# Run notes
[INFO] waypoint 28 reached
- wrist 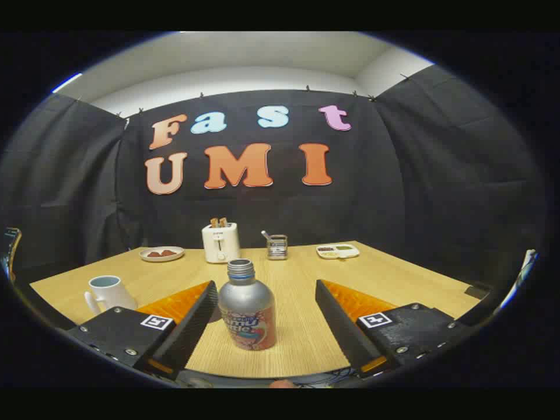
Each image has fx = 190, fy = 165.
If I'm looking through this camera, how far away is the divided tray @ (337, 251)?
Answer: The camera is 68.1 cm from the divided tray @ (337, 251).
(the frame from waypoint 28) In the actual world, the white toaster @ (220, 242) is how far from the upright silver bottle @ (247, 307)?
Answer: About 50.4 cm, straight-line.
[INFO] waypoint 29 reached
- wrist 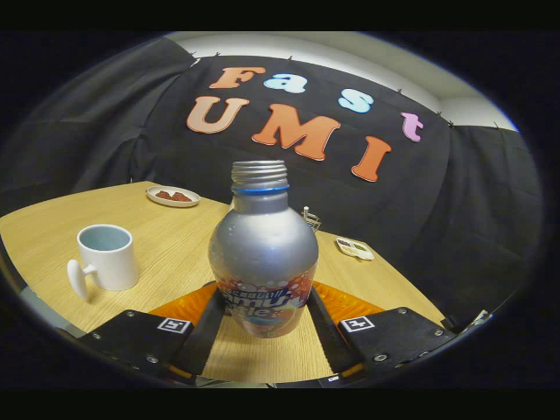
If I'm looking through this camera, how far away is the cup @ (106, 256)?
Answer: 13.2 cm, roughly.
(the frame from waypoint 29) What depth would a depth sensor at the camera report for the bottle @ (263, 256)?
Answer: I'd estimate 8.8 cm.
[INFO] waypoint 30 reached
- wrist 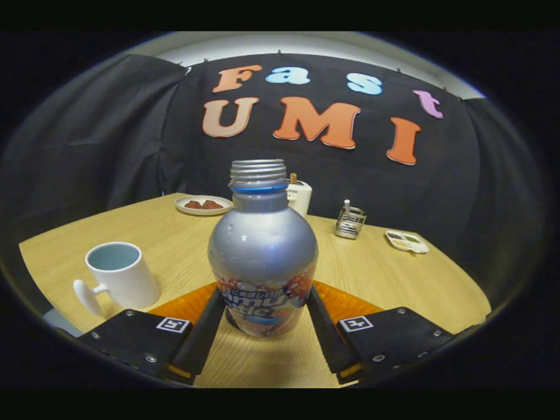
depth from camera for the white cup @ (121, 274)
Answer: The camera is 12.6 cm from the white cup @ (121, 274).
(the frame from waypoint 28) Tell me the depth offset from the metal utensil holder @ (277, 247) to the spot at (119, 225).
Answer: I'd say 14.9 cm.
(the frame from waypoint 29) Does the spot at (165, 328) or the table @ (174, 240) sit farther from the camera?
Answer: The table @ (174, 240) is further away.
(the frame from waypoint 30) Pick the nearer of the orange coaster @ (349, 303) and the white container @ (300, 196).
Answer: Going with the orange coaster.
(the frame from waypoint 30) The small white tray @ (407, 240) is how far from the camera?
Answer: Its depth is about 53.3 cm.
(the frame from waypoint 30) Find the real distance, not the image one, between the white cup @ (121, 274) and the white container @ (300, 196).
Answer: About 48.9 cm.
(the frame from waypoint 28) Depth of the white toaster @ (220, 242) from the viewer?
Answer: It's about 64.4 cm away.
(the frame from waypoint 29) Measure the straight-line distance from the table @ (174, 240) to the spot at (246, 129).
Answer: Around 67.4 cm.
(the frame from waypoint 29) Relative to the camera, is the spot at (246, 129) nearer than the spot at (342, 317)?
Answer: No
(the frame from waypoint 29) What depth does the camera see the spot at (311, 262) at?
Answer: Somewhere near 10.2 cm.
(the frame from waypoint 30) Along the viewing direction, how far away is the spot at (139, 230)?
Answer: It's roughly 39.3 cm from the lens.
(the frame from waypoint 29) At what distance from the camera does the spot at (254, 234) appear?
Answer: I'd say 9.1 cm.
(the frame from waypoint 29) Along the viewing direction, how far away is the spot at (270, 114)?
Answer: Estimated at 77.9 cm.
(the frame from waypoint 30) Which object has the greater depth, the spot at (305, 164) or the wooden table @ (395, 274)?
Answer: The spot at (305, 164), it's more distant.
